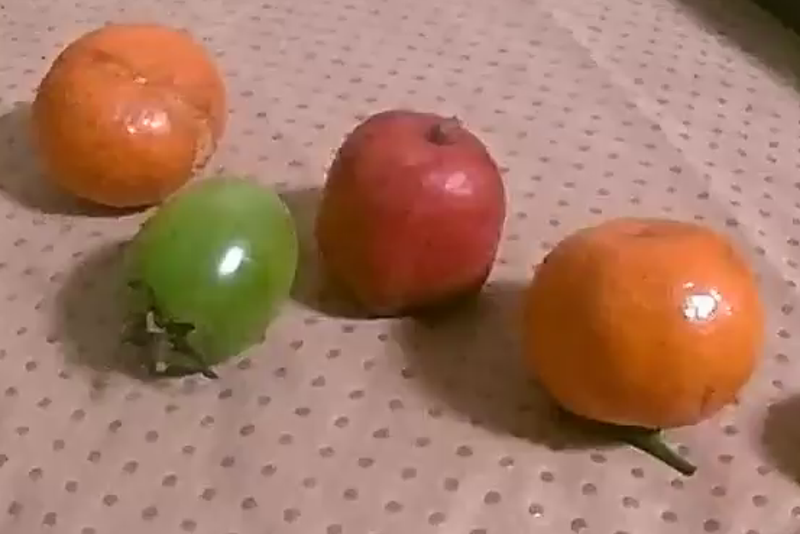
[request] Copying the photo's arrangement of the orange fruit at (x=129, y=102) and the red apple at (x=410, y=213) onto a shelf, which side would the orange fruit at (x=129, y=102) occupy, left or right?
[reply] Left
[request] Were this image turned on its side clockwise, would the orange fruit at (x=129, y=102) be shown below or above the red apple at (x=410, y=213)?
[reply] Above
